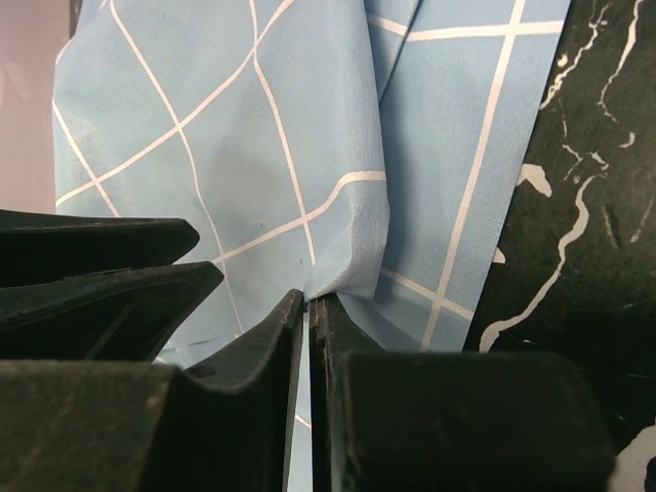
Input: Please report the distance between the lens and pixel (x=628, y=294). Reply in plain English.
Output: Depth: 9.5 cm.
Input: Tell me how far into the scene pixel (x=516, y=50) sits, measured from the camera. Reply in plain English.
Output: It's about 11.0 cm away.
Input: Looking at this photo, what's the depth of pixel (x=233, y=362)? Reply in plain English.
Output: It's about 7.9 cm away.
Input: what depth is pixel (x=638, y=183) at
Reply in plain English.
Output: It's about 9.2 cm away.
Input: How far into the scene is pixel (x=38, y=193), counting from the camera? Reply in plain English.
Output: Maybe 65.8 cm.
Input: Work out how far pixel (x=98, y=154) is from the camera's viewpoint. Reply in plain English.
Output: About 27.3 cm.
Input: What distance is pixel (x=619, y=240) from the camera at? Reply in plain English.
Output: It's about 9.6 cm away.
